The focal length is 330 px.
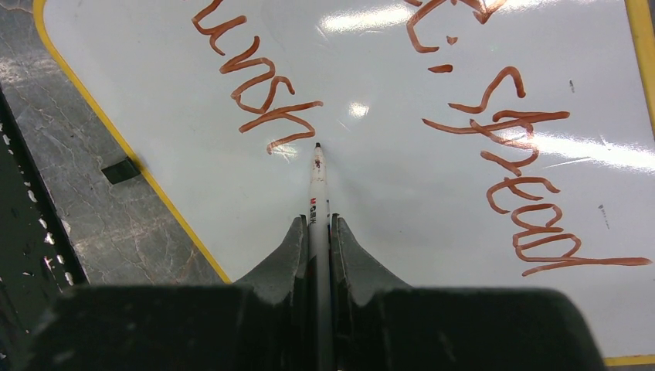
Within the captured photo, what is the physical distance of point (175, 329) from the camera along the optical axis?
1.25 inches

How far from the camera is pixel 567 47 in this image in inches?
5.34

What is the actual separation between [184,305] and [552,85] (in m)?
0.167

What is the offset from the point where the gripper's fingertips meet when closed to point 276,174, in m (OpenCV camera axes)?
(-0.029, -0.025, 0.056)

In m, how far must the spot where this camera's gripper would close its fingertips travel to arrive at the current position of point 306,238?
0.040

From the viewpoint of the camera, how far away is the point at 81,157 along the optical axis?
0.244 metres

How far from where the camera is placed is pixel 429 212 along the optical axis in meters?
0.188

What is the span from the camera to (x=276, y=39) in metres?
0.168

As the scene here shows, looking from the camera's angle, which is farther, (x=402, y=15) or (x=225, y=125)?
(x=225, y=125)

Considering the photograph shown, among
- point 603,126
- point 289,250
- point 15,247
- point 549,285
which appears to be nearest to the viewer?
point 289,250

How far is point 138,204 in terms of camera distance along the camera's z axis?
261mm

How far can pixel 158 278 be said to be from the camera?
0.903 ft

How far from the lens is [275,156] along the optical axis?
0.200 metres

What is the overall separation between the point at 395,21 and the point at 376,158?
0.067 metres

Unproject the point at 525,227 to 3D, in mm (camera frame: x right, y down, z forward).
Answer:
(106, 21, 176)

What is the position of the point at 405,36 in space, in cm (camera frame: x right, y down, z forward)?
(3.6, -6.8, 15.1)

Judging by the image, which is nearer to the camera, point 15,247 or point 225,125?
point 225,125

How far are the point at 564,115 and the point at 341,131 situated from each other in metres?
0.103

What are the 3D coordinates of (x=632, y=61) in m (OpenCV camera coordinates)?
(0.122, -0.050, 0.132)

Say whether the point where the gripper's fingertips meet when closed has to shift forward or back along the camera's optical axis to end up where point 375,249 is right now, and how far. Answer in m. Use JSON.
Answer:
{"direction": "forward", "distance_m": 0.062}

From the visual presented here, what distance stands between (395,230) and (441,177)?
1.72 inches

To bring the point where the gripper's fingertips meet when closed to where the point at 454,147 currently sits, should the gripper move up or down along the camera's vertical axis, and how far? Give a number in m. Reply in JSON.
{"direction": "up", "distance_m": 0.037}

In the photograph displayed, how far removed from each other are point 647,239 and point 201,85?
0.245m

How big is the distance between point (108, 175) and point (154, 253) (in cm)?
7.4

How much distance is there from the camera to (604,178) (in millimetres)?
154

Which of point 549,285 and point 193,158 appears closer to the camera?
point 549,285

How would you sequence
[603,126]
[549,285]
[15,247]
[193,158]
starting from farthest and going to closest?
[15,247], [193,158], [549,285], [603,126]
